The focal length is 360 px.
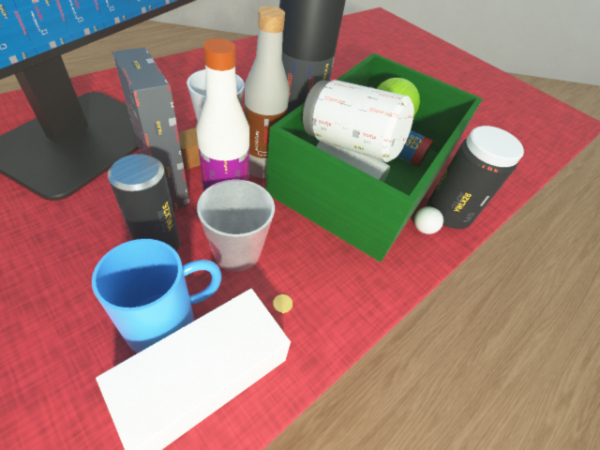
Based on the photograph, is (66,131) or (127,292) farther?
(66,131)

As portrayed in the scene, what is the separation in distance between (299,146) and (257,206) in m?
0.091

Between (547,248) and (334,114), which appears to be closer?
(334,114)

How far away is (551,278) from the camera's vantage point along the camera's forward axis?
4.950 ft

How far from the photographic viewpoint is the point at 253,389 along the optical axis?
36.6 centimetres

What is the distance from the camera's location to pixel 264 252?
0.475 m

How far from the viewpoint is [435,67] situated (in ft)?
2.916

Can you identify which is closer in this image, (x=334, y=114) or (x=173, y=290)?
(x=173, y=290)

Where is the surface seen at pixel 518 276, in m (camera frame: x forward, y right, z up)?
(1.496, 0.919, -0.215)

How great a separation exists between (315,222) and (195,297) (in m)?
0.204

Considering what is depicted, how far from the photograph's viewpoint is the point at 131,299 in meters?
0.388

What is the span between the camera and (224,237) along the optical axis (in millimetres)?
377

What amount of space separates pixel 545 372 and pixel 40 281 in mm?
1489

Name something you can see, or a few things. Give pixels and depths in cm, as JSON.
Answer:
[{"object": "jar", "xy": [475, 175], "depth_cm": 46.4}, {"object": "can", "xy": [144, 199], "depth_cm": 35.7}, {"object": "coin", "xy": [282, 303], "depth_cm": 42.9}]

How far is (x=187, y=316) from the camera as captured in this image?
365 mm

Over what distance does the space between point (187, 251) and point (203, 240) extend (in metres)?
0.027

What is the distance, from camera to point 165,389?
0.306 m

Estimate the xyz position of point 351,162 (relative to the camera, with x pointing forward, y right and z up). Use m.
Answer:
(0.506, 0.073, 0.089)
